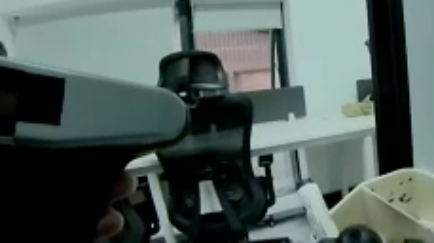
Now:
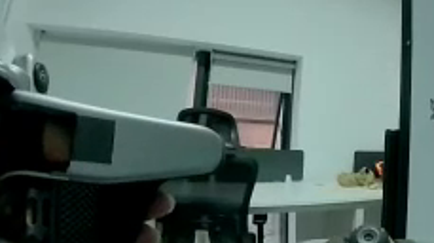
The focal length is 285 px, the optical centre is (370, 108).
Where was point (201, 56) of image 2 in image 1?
[181, 4]
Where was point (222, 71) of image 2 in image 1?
[206, 16]
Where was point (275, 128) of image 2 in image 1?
[271, 67]
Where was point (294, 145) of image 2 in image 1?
[293, 81]
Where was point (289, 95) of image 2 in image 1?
[280, 31]
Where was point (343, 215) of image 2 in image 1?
[353, 144]
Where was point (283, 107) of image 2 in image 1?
[276, 44]
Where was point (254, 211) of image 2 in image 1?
[259, 153]
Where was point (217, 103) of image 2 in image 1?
[206, 50]
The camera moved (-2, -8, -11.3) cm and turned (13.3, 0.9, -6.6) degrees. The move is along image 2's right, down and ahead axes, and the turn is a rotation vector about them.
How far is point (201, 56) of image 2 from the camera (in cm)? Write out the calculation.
In image 1: (181, 4)
Lens distortion: too large to triangulate
Depth ≈ 217.2 cm
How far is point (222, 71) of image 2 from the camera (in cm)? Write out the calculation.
In image 1: (206, 16)
Lens distortion: too large to triangulate
Depth ≈ 227.4 cm
